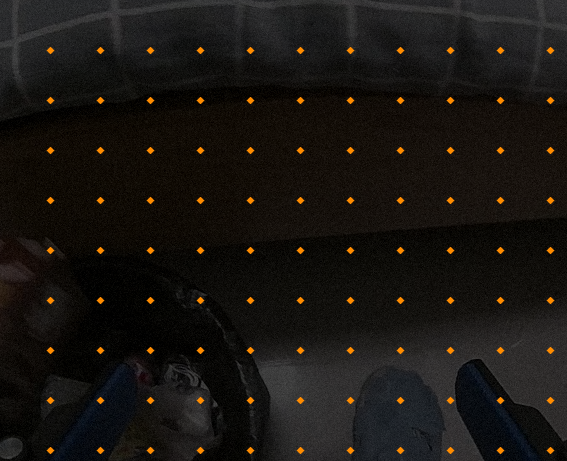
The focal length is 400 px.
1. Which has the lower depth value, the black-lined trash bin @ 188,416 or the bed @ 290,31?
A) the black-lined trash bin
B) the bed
B
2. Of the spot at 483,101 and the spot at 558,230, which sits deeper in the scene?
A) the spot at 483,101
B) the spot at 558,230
B
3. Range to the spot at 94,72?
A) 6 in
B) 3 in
A
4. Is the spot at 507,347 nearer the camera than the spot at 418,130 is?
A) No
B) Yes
A
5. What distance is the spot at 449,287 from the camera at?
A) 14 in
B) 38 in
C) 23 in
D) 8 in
C
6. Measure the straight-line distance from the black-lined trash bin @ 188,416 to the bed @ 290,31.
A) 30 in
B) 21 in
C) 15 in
C
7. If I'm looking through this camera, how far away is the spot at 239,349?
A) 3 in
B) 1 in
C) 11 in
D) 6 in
C
